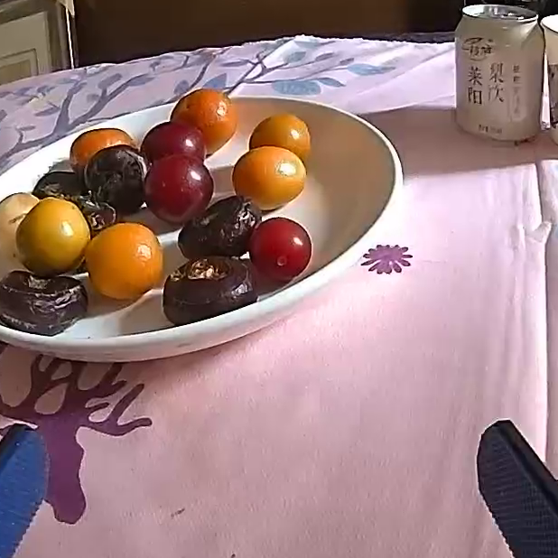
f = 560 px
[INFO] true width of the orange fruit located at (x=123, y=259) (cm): 3.6
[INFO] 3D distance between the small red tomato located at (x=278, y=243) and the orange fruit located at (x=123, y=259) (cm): 7.1
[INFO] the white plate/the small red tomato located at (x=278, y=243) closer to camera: small red tomato
